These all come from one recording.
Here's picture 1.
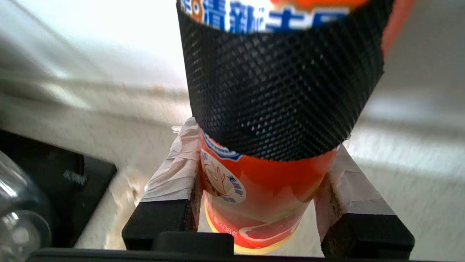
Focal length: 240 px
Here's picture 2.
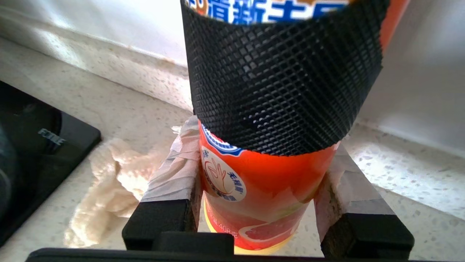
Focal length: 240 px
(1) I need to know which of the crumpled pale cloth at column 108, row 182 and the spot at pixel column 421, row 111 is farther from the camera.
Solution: the crumpled pale cloth at column 108, row 182
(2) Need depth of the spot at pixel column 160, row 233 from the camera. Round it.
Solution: approx. 7 cm
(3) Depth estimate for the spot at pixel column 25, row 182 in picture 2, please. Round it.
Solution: approx. 19 cm
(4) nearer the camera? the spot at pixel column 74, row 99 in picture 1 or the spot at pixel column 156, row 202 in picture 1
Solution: the spot at pixel column 156, row 202 in picture 1
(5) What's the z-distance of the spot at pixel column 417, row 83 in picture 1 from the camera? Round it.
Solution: approx. 15 cm
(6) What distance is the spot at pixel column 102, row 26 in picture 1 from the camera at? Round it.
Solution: approx. 19 cm
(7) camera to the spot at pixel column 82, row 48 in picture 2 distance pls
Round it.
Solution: approx. 24 cm
